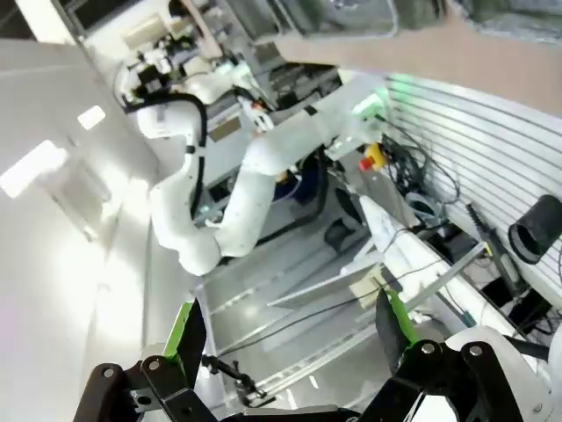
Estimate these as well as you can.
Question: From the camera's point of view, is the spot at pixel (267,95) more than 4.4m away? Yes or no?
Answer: no

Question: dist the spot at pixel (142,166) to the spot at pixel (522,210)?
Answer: Around 5.17m.

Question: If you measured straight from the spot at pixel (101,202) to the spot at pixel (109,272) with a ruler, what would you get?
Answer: I get 0.90m.

